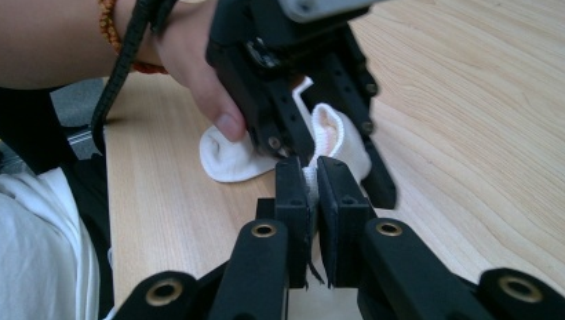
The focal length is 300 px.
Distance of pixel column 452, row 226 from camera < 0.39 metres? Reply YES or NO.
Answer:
YES.
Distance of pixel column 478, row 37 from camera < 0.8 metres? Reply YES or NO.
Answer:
YES.
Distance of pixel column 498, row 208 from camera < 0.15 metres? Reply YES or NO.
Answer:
NO.
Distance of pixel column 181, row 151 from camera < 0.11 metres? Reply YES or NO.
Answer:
NO.
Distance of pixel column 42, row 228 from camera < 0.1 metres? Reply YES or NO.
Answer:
NO.
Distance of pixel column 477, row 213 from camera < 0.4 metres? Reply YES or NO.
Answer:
YES.
